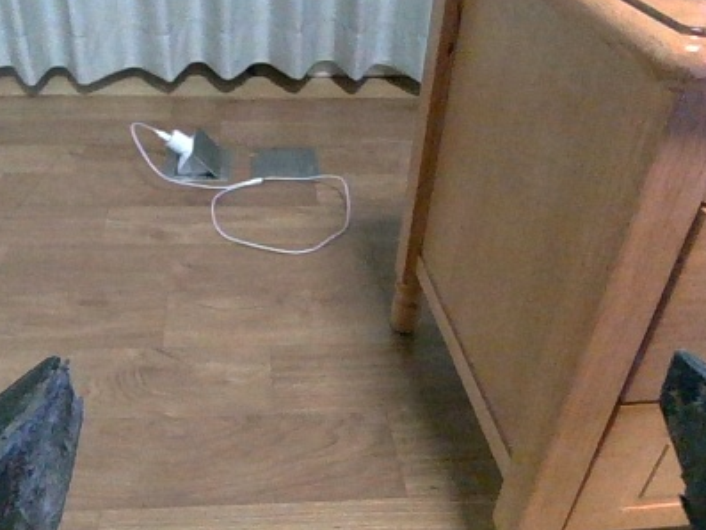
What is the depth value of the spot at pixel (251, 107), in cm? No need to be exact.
155

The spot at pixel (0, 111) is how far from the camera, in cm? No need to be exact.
143

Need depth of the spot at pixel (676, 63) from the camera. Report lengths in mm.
327

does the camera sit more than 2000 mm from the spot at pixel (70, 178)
No

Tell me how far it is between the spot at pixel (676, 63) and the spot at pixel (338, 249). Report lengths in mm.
805

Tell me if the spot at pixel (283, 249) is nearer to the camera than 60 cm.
No

